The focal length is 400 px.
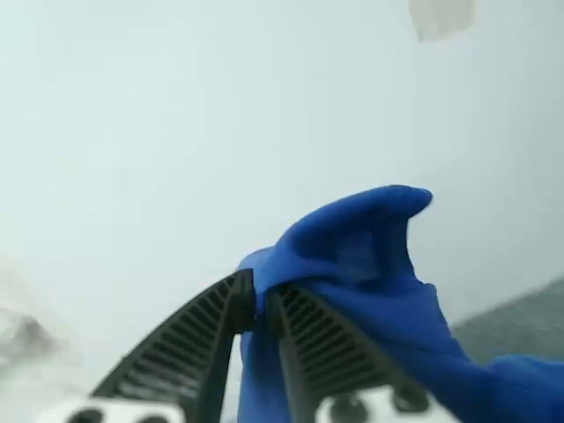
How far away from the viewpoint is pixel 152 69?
37.9 cm

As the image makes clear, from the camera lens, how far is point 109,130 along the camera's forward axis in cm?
39.6

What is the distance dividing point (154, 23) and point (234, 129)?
0.119 metres

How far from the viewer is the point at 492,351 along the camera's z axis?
46.9 centimetres

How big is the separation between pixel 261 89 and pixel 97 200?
20.7 centimetres

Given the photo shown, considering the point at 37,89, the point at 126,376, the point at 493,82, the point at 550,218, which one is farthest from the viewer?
the point at 550,218

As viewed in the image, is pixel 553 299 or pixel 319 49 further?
pixel 553 299

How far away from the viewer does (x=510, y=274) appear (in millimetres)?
501

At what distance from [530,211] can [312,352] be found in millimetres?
476

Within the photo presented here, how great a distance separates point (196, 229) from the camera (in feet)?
1.430

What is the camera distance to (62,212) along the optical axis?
42.1 centimetres

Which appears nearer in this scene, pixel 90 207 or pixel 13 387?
pixel 90 207

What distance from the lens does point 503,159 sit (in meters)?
0.445

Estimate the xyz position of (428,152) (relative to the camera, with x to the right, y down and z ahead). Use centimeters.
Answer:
(16.2, -6.6, 43.5)

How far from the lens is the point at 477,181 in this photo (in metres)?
0.451

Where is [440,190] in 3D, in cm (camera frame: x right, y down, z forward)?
(18.0, -2.5, 45.1)

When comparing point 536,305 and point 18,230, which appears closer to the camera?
point 18,230

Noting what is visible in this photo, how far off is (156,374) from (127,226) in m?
0.370

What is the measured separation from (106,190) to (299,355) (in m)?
0.377

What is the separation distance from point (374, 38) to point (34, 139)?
34.8 cm

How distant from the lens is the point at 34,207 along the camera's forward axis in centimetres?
41.7

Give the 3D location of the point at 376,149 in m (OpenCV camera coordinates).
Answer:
(0.103, -0.068, 0.428)

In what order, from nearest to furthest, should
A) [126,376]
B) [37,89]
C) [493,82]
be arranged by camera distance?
[126,376] → [37,89] → [493,82]
